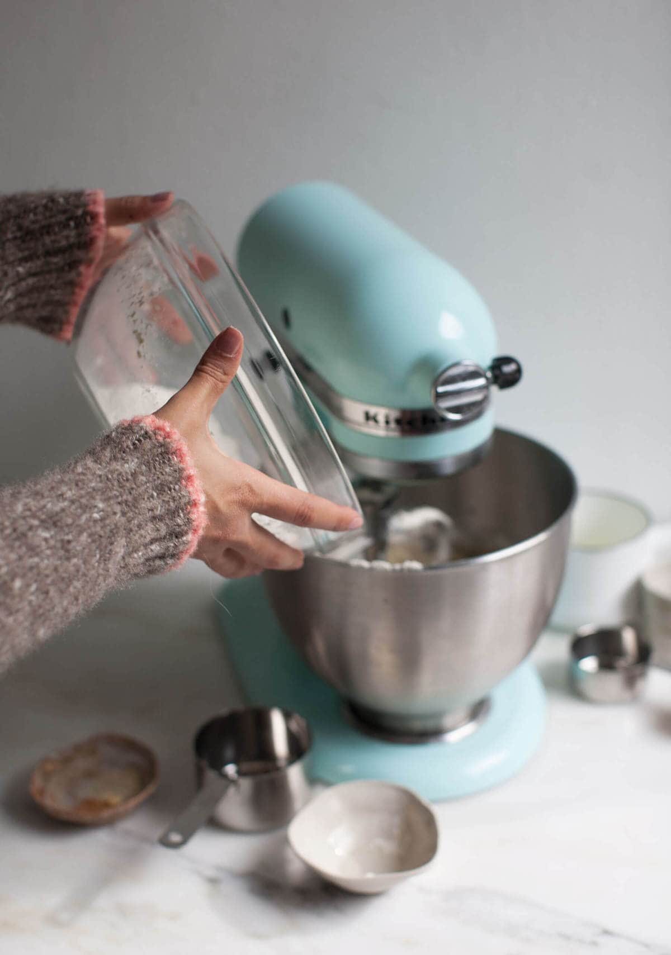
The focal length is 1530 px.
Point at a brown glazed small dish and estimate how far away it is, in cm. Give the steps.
Location: (95, 779)
Endpoints: (31, 794), (157, 764)
Span in pixels = √((157 - 31)² + (794 - 764)²) = 130 px
True span ≈ 9.2 cm
Distance = focal length · true span / span in pixels = 1530 · 9.2 / 130 = 108.3 cm
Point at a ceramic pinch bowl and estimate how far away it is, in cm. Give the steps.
Location: (366, 836)
Endpoints: (288, 836), (437, 834)
Span in pixels = √((437 - 288)² + (836 - 834)²) = 149 px
True span ≈ 9.8 cm
Distance = focal length · true span / span in pixels = 1530 · 9.8 / 149 = 100.6 cm
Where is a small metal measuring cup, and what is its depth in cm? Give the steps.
Location: (246, 774)
Endpoints: (174, 848), (300, 716)
Span in pixels = √((300 - 174)² + (848 - 716)²) = 182 px
True span ≈ 12.3 cm
Distance = focal length · true span / span in pixels = 1530 · 12.3 / 182 = 103.4 cm
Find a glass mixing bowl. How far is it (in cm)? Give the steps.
Location: (171, 344)
Endpoints: (117, 261), (340, 536)
Span in pixels = √((340 - 117)² + (536 - 261)²) = 354 px
True span ≈ 21.2 cm
Distance = focal length · true span / span in pixels = 1530 · 21.2 / 354 = 91.6 cm
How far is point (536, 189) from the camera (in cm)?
122.7
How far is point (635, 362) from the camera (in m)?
1.311
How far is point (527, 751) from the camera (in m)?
1.083
